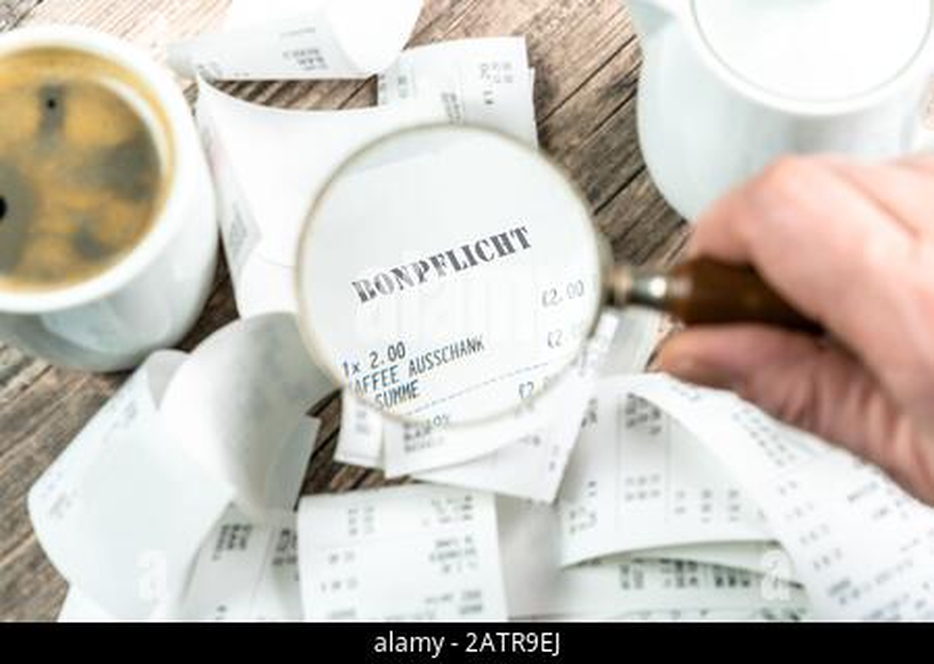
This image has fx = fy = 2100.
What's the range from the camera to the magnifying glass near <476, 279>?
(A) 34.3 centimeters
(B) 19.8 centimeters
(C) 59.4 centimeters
(C) 59.4 centimeters

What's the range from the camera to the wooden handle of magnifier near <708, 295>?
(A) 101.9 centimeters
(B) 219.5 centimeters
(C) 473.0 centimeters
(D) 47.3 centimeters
(D) 47.3 centimeters

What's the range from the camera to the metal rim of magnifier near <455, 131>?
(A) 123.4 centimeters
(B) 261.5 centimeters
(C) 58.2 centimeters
(C) 58.2 centimeters

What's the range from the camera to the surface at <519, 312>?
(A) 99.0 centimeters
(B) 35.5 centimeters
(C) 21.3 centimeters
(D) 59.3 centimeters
(D) 59.3 centimeters

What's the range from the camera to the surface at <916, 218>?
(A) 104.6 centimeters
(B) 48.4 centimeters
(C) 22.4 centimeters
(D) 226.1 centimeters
(B) 48.4 centimeters

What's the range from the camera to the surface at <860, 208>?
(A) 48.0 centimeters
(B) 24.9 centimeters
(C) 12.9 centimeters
(A) 48.0 centimeters

